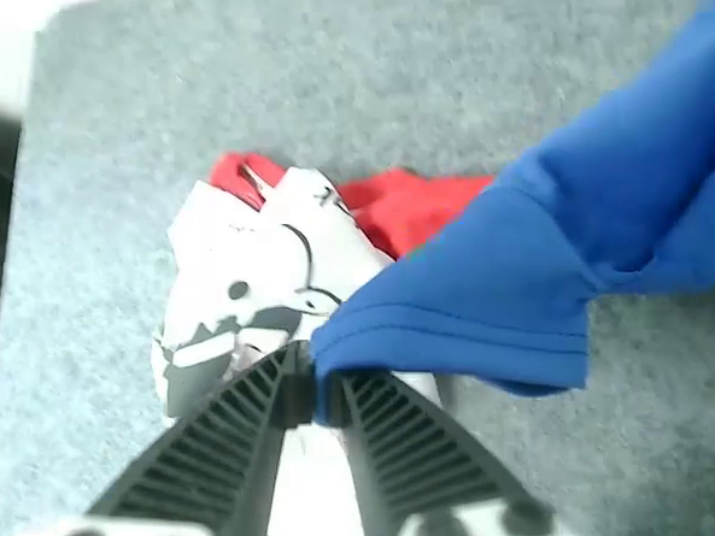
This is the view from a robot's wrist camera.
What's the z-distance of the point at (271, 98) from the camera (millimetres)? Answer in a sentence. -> The point at (271, 98) is at a depth of 398mm.
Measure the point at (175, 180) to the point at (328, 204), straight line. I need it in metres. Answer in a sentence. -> The distance of the point at (175, 180) from the point at (328, 204) is about 0.190m.
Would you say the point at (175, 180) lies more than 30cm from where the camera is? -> yep
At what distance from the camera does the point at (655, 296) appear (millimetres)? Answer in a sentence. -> The point at (655, 296) sits 260mm from the camera.
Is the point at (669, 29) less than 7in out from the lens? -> nope
